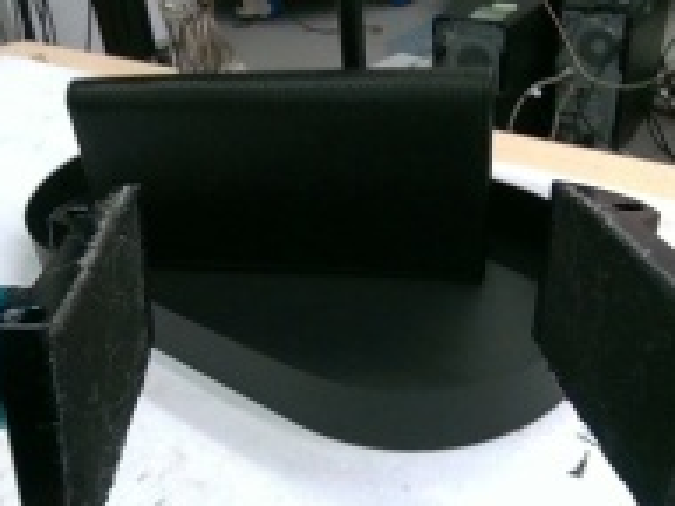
What's the camera depth reading for point x=441, y=296? Answer in a sentence.
Answer:
It's about 34.5 cm away.
Need the closer of point x=311, y=462 and point x=339, y=223 to the camera. Answer in a sentence.
Answer:
The closer one is point x=311, y=462.
how far away is point x=356, y=455 from the camera in this shot
Answer in a sentence.
Answer:
Point x=356, y=455 sits about 27.2 cm away.
For this image, is the camera closer to point x=557, y=57 or not, when compared with point x=483, y=384?
Answer:
No
From the camera's point of view, is point x=413, y=370 more than 19 cm away?
Answer:
Yes
How far is point x=483, y=384 located from point x=413, y=370? Tell me briefly.
Answer:
Approximately 5.3 cm.
